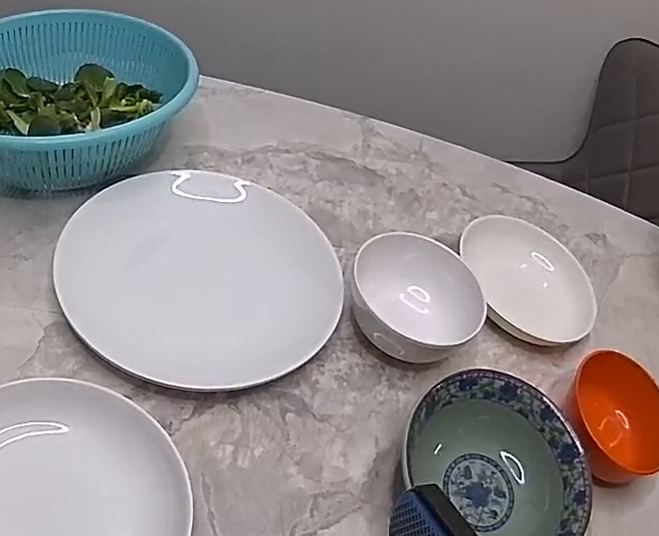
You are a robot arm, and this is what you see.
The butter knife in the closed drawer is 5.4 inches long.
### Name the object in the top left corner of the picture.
A teal colander with leafy greens

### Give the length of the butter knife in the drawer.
5.4 inches

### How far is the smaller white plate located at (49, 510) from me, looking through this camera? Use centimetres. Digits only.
32.8

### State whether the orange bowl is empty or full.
The orange bowl is empty.

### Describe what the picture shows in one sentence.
White plates, several bowls and a teal colander of leafy greens sit on a grey marble-patterned table, with part of a dark chair behind it.

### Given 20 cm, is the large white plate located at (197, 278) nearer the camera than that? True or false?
false

